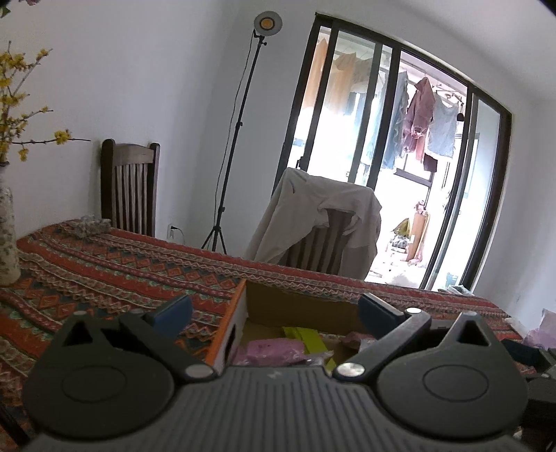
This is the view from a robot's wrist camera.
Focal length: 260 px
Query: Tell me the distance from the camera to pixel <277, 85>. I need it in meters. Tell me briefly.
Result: Depth: 1.71 meters.
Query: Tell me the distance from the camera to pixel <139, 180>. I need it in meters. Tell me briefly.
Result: Depth: 0.92 meters.
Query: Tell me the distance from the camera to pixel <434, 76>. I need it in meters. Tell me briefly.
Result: Depth: 2.15 meters.
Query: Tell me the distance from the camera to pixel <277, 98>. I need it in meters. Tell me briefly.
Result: Depth: 1.74 meters.
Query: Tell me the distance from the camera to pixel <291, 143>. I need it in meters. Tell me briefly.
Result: Depth: 1.88 meters.
